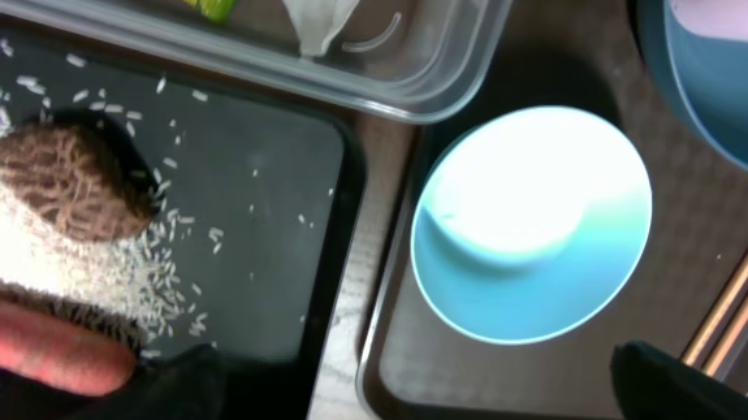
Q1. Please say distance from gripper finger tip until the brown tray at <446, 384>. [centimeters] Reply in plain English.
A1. The distance from the fingertips to the brown tray at <446, 384> is 20.1 centimetres.

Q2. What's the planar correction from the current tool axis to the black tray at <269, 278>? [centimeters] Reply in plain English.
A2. The in-plane displacement from the gripper axis to the black tray at <269, 278> amounts to 8.0 centimetres to the left and 5.9 centimetres down.

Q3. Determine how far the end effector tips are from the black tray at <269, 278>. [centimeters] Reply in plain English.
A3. The gap from the gripper tips to the black tray at <269, 278> is around 15.6 centimetres.

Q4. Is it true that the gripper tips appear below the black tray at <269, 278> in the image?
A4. Yes.

